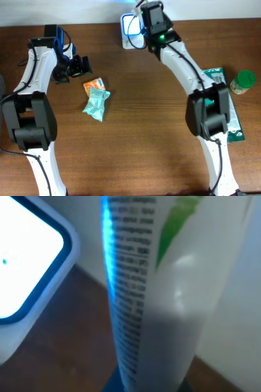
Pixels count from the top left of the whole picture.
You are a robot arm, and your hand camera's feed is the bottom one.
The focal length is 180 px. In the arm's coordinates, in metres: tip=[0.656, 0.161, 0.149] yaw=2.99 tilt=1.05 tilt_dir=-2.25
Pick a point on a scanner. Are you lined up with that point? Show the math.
Scanner: at (12, 270)
Spot straight below the gripper: (54, 370)
Error right in the image ≈ -0.064 m
Error up in the image ≈ 0.064 m
Image right, in the arm's axes = (cos(yaw), sin(yaw)) = (cos(2.99), sin(2.99)) = (-0.989, 0.151)
Image up, in the arm's axes = (-sin(yaw), cos(yaw)) = (-0.151, -0.989)
Move = error right × image right + error up × image up = -0.064 × (-0.989, 0.151) + 0.064 × (-0.151, -0.989) = (0.054, -0.073) m
Goal = tip + move = (0.656, 0.161) + (0.054, -0.073) = (0.710, 0.088) m
Distance to move = √(0.054² + (-0.073)²) = 0.091 m
Lined up (within 0.02 m)? 0.091 ≥ 0.02, so no
